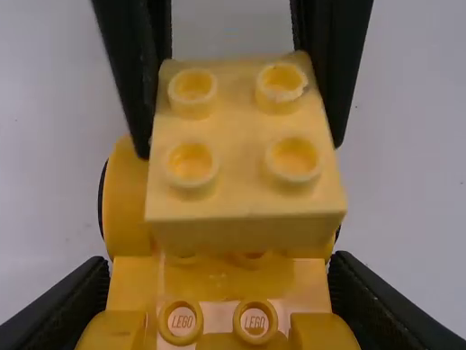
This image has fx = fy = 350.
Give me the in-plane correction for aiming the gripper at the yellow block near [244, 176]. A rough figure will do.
It needs 0 centimetres to the right and 4 centimetres up.
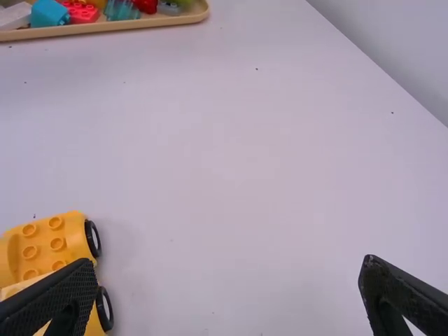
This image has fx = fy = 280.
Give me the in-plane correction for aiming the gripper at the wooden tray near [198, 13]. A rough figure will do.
It needs 4 centimetres to the left and 11 centimetres up.
